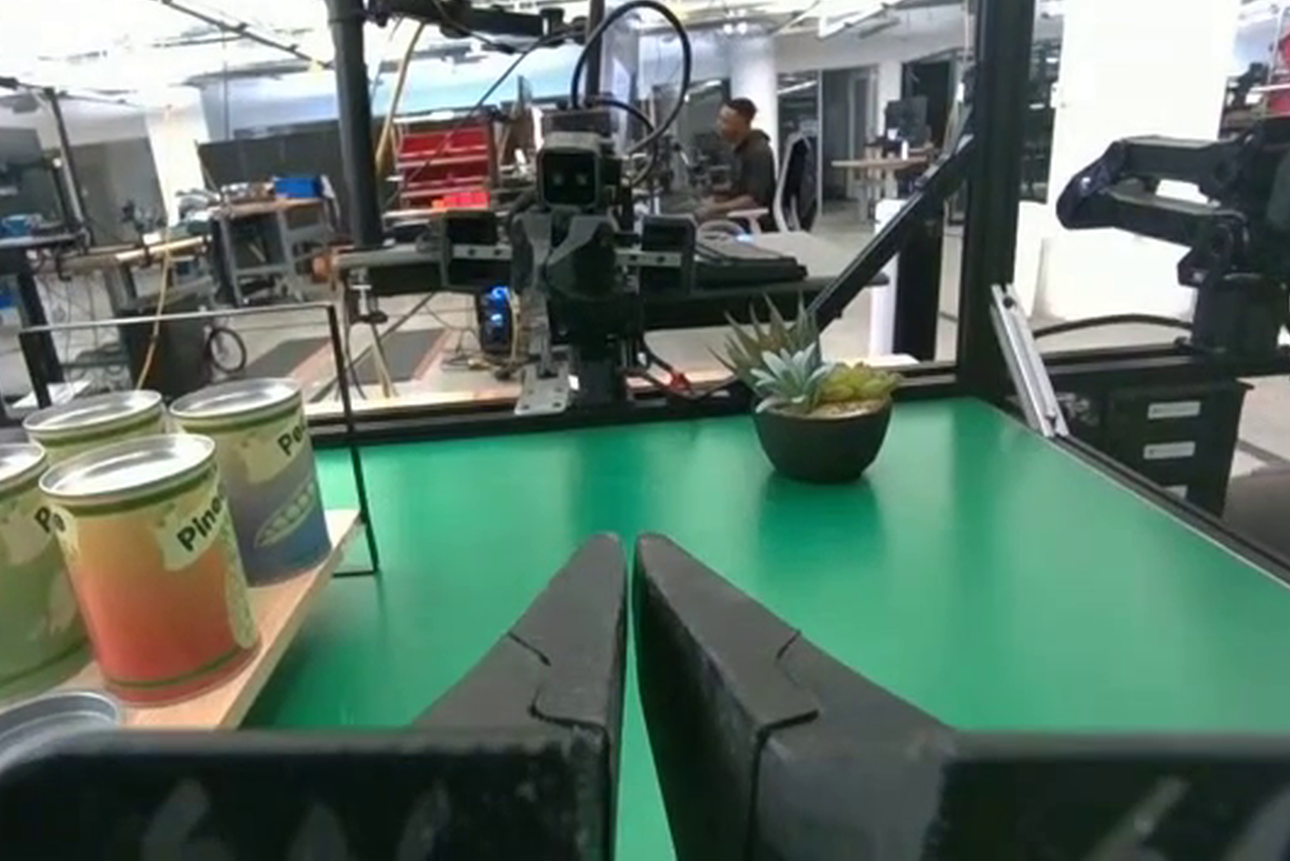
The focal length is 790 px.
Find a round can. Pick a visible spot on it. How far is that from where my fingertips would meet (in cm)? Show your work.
Where the fingertips would meet: at (629, 567), depth ≈ 11.0 cm
Round can: at (140, 508), depth ≈ 30.8 cm
Ahead = object depth − fingertip depth = 30.8 − 11.0 = 19.8 cm
Right of the fingertips ≈ -17.3 cm
Down from the fingertips ≈ 1.2 cm
Total distance = √(ahead² + right² + down²) = √(19.8² + (-17.3)² + 1.2²) = 26.3 cm
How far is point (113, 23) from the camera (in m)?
4.532
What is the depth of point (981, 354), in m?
0.726
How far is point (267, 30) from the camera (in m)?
4.658
